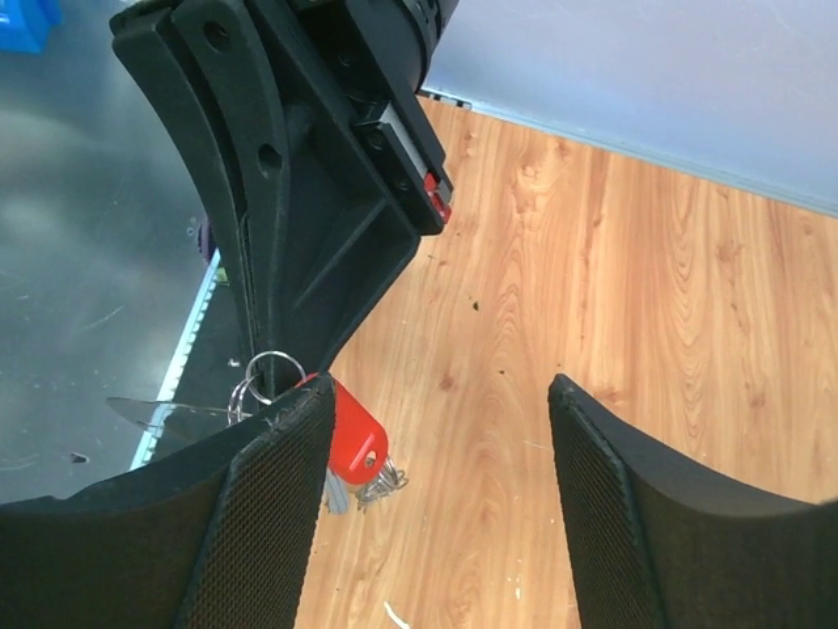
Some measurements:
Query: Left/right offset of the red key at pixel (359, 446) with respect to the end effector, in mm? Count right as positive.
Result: -28
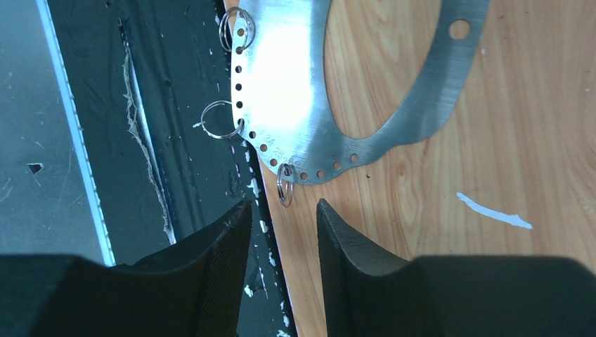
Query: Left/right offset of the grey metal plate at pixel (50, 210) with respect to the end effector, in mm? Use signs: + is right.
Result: -175
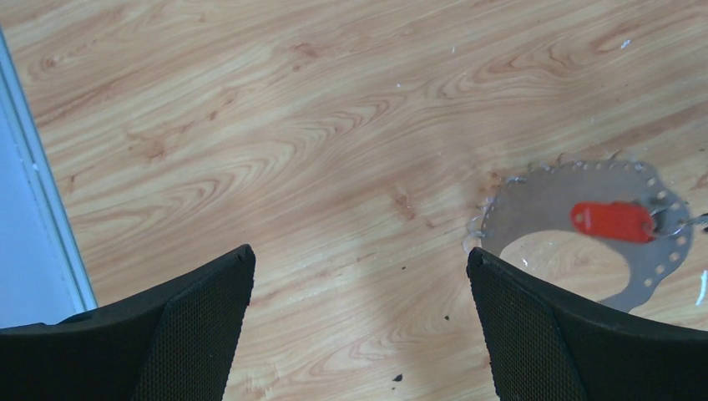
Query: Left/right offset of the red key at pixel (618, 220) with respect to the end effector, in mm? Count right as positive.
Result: +244
